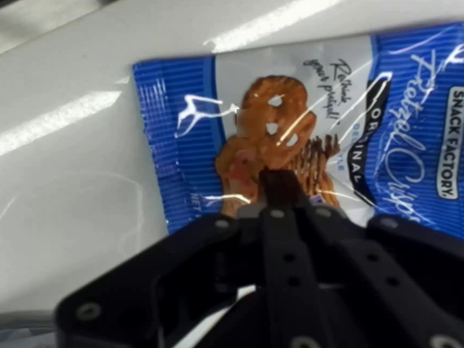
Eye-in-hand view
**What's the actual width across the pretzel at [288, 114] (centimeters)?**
3 centimeters

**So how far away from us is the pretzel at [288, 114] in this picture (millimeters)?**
186 millimeters

